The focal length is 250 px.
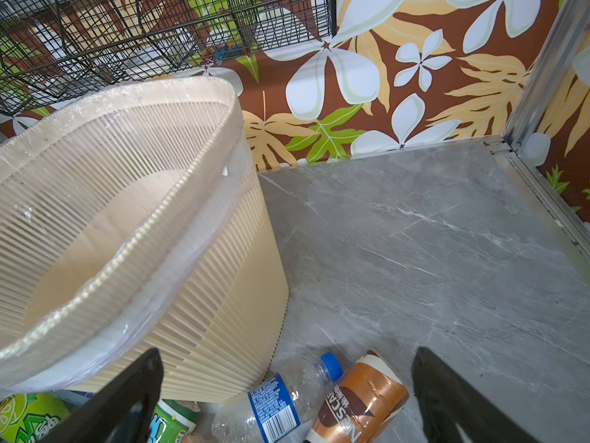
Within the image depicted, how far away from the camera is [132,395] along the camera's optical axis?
3.06 inches

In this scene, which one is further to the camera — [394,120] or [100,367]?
[394,120]

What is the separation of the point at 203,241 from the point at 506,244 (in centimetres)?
44.8

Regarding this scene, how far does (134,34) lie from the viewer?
0.433 m

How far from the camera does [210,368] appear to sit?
0.693 feet

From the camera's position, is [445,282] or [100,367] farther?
[445,282]

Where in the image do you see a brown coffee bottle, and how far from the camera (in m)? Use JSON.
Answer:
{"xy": [359, 407], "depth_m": 0.261}

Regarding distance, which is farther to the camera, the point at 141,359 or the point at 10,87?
the point at 10,87

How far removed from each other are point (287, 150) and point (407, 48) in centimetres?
29.8

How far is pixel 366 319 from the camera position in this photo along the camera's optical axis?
14.38 inches

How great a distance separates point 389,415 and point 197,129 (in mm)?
352

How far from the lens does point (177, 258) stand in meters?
0.142

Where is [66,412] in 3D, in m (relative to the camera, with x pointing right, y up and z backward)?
(-0.312, -0.243, -0.325)

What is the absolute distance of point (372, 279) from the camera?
39.9cm

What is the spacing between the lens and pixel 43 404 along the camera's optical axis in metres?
0.322

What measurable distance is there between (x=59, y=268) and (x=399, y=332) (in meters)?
0.425

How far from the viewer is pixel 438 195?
1.552ft

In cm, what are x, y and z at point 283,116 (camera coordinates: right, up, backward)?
(-2.6, 21.6, -54.6)
